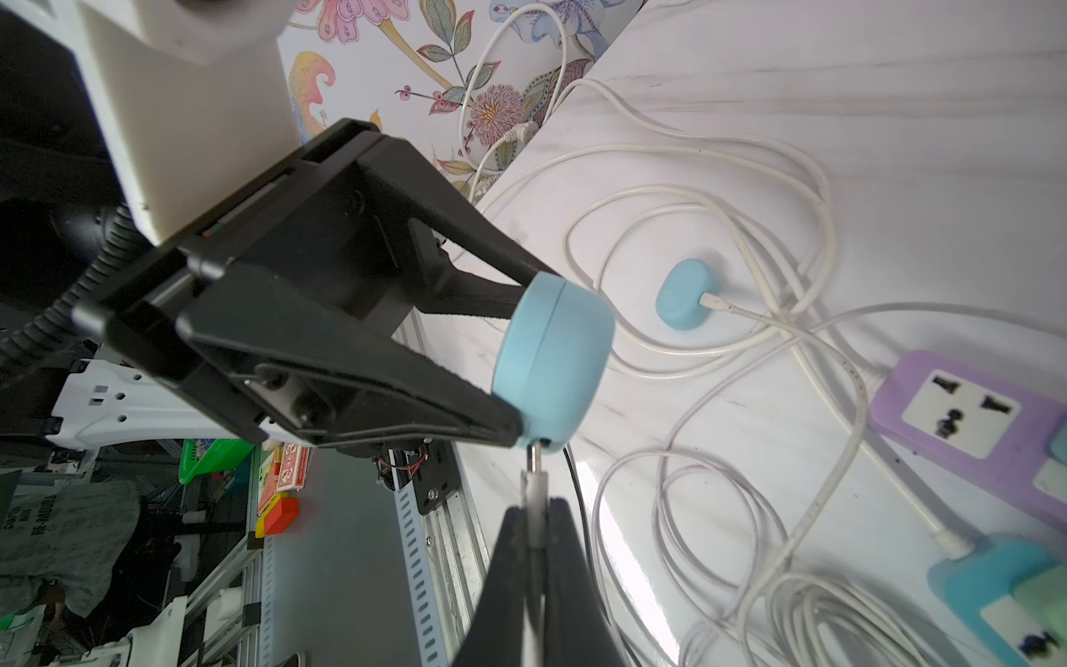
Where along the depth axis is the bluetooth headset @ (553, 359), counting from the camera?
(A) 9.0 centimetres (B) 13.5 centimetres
A
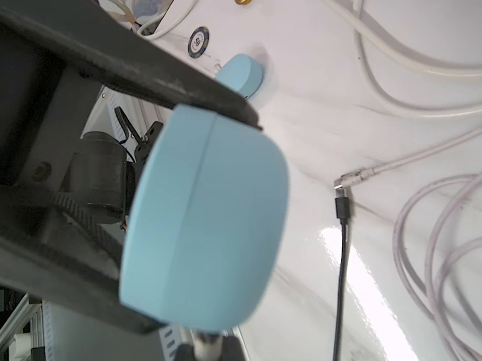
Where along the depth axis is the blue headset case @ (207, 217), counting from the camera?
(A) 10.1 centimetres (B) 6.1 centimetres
B
